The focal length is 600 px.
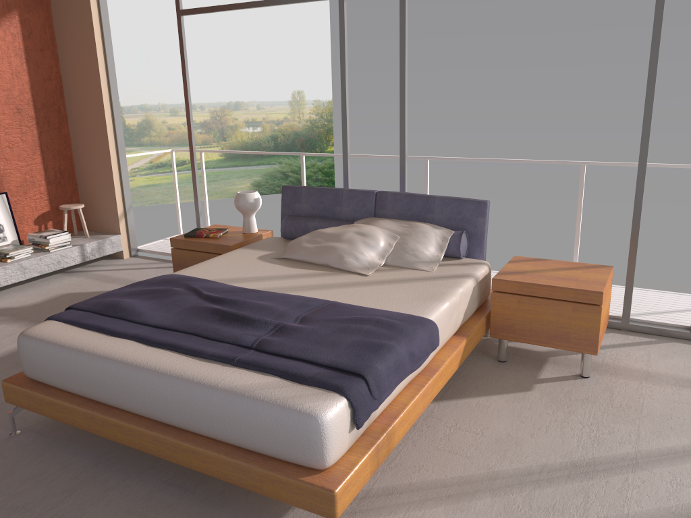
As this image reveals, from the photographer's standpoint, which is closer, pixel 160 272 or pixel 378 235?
pixel 378 235

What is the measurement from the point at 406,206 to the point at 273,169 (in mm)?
20350

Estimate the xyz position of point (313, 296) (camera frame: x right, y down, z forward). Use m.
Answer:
(-0.18, 0.21, 3.38)

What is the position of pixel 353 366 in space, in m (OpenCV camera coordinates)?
(0.03, 0.44, 2.45)

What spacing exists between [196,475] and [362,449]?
0.87m

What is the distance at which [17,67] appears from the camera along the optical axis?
5.76 metres

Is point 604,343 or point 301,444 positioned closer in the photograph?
point 301,444

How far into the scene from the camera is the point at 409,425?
2725 millimetres

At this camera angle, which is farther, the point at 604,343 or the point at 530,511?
the point at 604,343

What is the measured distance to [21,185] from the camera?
5.93m

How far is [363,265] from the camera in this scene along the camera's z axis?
3.83 metres

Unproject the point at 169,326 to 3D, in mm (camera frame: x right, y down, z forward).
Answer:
(-863, 332, 2925)

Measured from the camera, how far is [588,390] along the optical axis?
3409 mm

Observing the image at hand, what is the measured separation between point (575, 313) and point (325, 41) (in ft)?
72.8

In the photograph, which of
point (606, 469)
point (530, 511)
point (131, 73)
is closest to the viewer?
point (530, 511)

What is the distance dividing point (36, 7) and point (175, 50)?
16.9 meters

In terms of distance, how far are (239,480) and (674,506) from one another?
1777mm

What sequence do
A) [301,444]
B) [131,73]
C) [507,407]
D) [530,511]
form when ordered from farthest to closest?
[131,73], [507,407], [530,511], [301,444]

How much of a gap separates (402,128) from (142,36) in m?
19.4

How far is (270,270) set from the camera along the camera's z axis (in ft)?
12.7

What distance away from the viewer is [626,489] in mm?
2574

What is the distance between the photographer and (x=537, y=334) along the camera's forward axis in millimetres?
3573

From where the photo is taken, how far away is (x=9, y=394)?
304 cm
